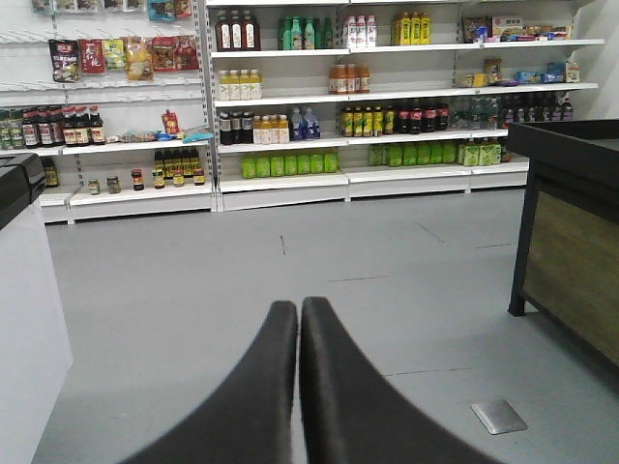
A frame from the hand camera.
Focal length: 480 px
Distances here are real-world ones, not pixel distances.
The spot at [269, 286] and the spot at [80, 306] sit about 0.78 meters from each other.
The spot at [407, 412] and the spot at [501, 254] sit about 2.50 meters from each other.
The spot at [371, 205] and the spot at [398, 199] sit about 0.23 meters from each other.
